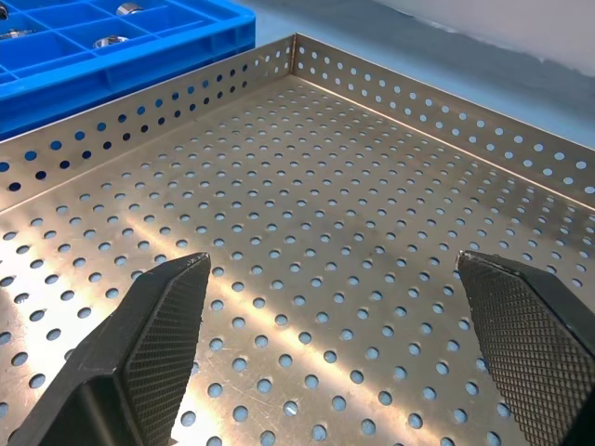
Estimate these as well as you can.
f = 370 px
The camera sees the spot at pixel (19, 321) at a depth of nineteen centimetres.
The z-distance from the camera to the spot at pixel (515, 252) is twenty-six centimetres.
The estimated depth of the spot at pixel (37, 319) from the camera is nineteen centimetres.
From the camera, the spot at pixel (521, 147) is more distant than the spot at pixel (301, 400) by fourteen centimetres.
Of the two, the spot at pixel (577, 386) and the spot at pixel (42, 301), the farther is the spot at pixel (42, 301).
